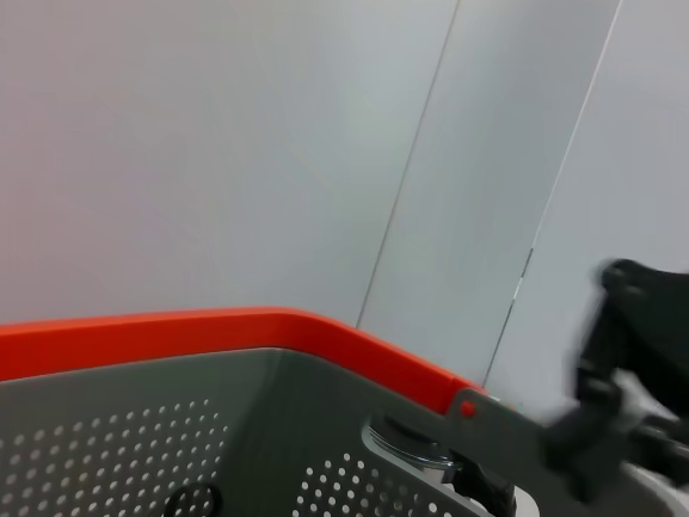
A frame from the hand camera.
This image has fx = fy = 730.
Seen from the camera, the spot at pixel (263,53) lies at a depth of 45 centimetres.
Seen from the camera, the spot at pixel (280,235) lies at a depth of 53 centimetres.
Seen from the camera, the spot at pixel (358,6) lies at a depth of 51 centimetres.
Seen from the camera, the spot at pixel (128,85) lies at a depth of 38 centimetres.
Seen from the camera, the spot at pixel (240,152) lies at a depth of 47 centimetres.
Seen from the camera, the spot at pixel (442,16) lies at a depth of 60 centimetres.
